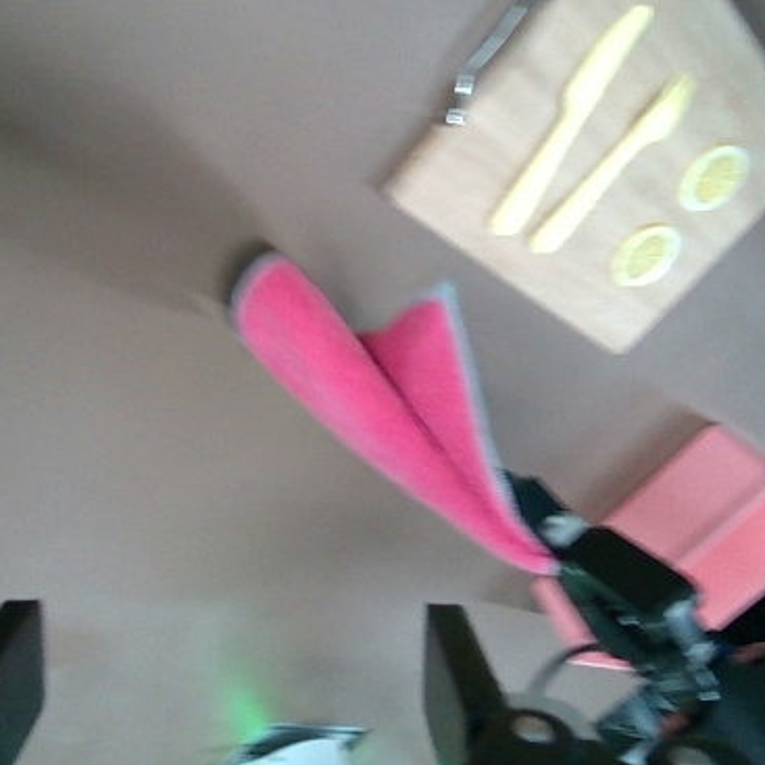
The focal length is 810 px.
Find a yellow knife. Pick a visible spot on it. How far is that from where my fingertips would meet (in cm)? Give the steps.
Where the fingertips would meet: at (235, 631), depth ≈ 16.4 cm
Yellow knife: at (609, 51), depth ≈ 54.8 cm
Ahead = object depth − fingertip depth = 54.8 − 16.4 = 38.4 cm
Right of the fingertips ≈ 23.1 cm
Down from the fingertips ≈ -25.0 cm
Distance = √(ahead² + right² + down²) = √(38.4² + 23.1² + (-25.0)²) = 51.3 cm
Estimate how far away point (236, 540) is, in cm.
73.8
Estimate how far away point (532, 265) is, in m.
0.657
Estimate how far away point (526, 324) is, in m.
0.705
